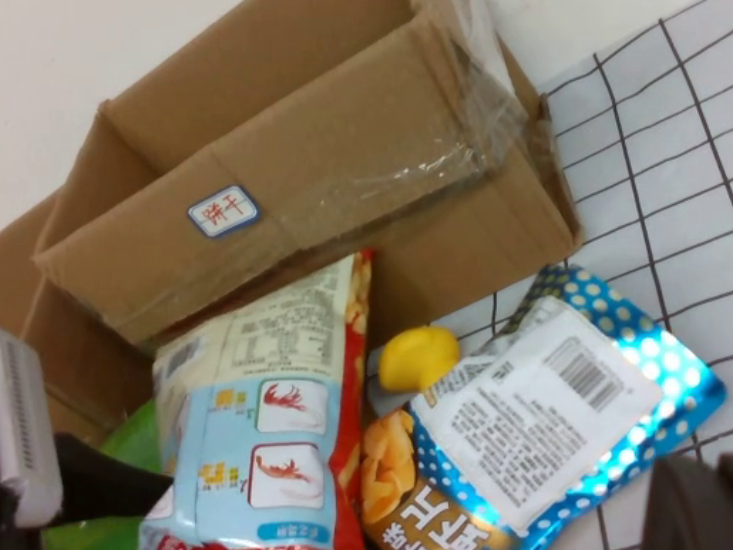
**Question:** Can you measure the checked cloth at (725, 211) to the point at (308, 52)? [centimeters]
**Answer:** 29.4

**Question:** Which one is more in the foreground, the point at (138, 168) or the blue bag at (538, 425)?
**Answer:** blue bag at (538, 425)

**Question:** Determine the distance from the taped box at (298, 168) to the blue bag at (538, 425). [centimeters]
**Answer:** 18.4

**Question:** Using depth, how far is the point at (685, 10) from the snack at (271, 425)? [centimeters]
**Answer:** 41.8

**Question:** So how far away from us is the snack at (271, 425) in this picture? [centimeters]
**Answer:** 42.8

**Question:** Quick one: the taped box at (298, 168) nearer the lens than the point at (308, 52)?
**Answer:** Yes.

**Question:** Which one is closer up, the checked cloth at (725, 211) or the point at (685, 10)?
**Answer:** checked cloth at (725, 211)

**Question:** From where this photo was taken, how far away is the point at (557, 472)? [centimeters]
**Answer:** 38.1

